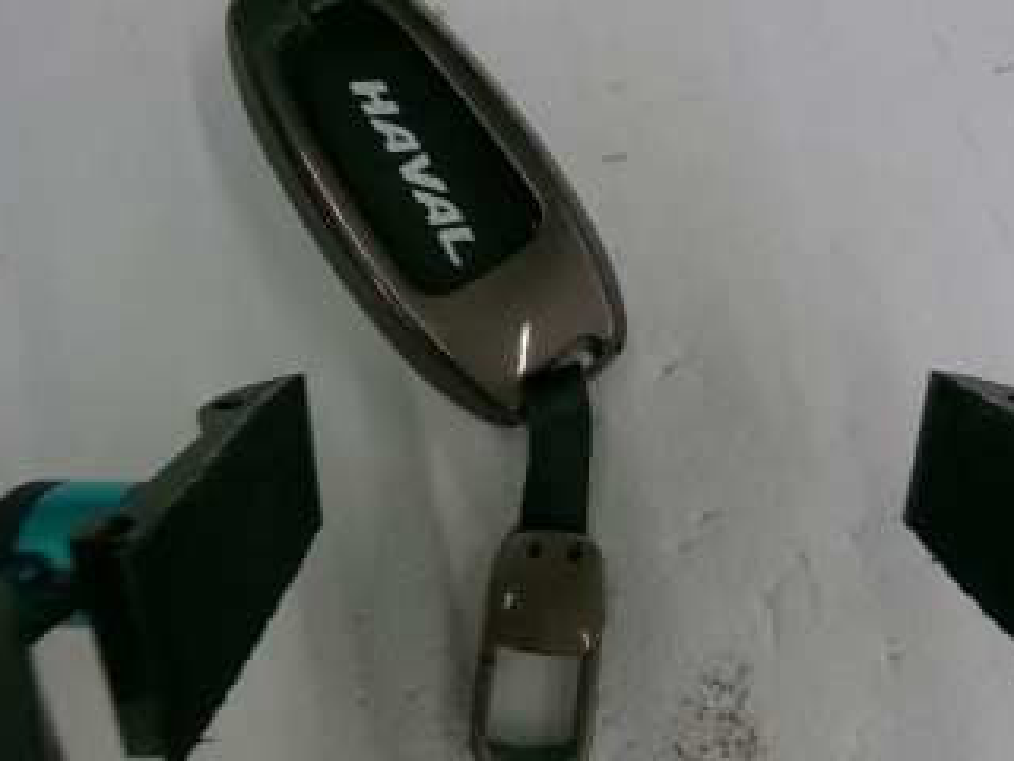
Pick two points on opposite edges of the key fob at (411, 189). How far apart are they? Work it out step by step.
Physical size ~ 4.0 cm
Edges: (321, 247), (521, 120)
Apparent size = sqrt((521 - 321)**2 + (247 - 120)**2) = 237 px
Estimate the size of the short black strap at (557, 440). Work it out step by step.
Physical size ~ 2.7 cm
Edges: (555, 527), (559, 369)
Apparent size = sqrt((559 - 555)**2 + (527 - 369)**2) = 158 px
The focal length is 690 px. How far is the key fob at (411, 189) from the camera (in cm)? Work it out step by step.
Depth = focal length * physical size / apparent size = 690 * 4.0 / 237 = 11.6 cm
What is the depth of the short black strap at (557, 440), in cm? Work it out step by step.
Depth = focal length * physical size / apparent size = 690 * 2.7 / 158 = 11.8 cm
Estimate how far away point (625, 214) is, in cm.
13.4
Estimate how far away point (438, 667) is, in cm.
12.1
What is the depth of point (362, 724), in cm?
11.8
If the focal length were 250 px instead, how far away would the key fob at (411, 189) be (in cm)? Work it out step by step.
Depth = focal length * physical size / apparent size = 250 * 4.0 / 237 = 4.2 cm
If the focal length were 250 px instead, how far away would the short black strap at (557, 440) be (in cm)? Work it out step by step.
Depth = focal length * physical size / apparent size = 250 * 2.7 / 158 = 4.3 cm
